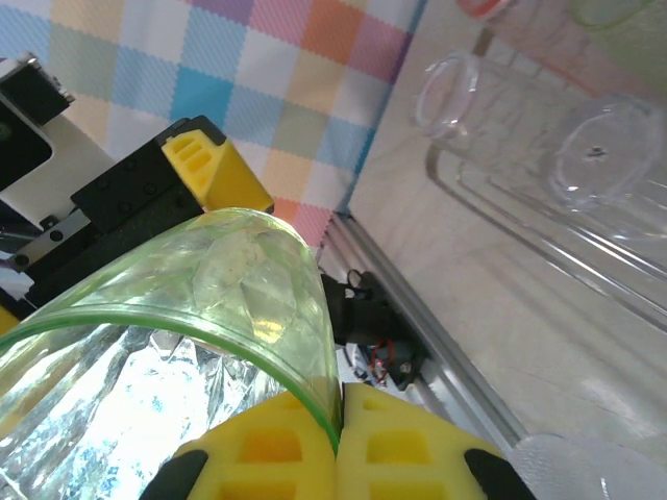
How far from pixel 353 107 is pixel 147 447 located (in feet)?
2.365

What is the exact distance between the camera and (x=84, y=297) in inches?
2.57

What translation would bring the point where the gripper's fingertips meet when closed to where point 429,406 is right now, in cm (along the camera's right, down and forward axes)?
(11.5, 14.4, 37.8)

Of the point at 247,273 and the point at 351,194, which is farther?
the point at 351,194

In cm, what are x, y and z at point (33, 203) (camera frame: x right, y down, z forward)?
(-14.9, -2.4, 20.5)

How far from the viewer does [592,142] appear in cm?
34.5

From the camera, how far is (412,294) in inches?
21.41

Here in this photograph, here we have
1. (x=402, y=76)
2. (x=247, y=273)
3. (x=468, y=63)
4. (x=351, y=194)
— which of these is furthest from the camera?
(x=351, y=194)

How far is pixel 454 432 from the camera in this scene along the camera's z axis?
6.8 cm

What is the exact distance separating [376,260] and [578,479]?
0.415m

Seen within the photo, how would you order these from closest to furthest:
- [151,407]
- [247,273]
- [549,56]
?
[247,273] < [151,407] < [549,56]

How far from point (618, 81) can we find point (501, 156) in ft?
0.415

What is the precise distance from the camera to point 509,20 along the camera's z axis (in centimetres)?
29.3

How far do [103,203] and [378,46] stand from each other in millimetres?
639

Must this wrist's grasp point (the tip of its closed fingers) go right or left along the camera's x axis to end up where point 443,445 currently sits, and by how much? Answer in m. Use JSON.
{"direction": "right", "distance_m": 0.017}

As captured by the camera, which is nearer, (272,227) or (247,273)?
(247,273)

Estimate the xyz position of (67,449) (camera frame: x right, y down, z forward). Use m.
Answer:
(-0.061, 0.046, 0.094)

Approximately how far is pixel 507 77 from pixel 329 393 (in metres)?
0.467

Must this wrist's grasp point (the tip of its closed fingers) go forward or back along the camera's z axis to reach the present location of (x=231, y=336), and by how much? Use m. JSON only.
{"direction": "back", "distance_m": 0.032}

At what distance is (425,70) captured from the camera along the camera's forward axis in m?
0.610

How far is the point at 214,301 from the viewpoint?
0.068 metres

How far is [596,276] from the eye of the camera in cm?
32.3

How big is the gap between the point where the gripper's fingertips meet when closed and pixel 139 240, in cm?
16.0

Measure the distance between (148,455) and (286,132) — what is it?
0.683 meters

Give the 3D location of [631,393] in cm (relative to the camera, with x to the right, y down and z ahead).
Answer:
(21.3, 10.0, 28.6)

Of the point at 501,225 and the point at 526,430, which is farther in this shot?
the point at 501,225

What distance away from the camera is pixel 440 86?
0.942 ft
